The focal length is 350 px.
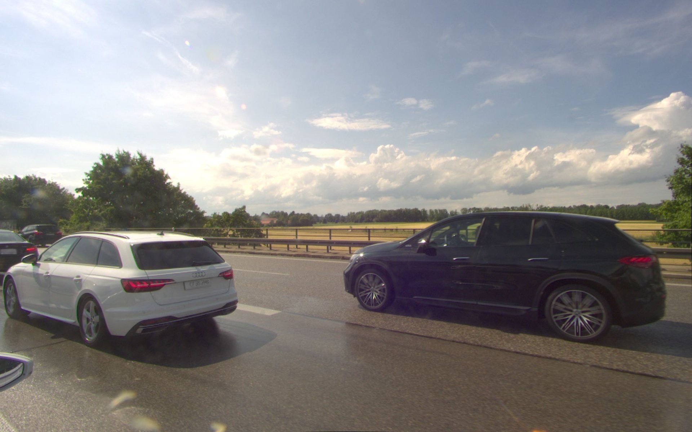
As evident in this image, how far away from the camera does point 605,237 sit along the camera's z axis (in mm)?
4445

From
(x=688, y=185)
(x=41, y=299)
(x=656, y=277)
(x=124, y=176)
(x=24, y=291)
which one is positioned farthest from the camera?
(x=124, y=176)

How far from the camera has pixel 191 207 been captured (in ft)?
133

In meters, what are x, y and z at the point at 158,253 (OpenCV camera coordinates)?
(-2.62, 0.42, 4.95)

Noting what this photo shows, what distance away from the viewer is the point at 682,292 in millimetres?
4060

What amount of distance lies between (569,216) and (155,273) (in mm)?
5354

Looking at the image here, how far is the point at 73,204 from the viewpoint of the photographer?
50.0 meters

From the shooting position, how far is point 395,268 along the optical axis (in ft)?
21.0

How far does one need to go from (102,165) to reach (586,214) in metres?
41.8

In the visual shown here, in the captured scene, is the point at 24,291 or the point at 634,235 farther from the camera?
the point at 24,291

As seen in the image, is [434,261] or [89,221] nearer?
[434,261]

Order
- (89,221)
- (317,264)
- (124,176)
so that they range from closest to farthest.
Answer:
(317,264)
(124,176)
(89,221)

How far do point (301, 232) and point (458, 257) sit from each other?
15.0 metres

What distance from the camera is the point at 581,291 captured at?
4.46m

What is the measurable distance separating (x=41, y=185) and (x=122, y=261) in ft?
195

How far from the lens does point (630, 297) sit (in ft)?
14.2

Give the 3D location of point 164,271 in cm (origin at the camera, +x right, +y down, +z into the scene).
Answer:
(-222, 57, 431)

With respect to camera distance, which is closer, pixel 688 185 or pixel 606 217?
pixel 606 217

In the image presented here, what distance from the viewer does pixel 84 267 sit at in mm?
4760

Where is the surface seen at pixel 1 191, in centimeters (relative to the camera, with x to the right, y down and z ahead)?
(-5003, -434, 5128)

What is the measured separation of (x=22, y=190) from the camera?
1981 inches

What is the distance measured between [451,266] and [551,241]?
4.55 feet

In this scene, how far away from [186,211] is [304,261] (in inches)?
1174
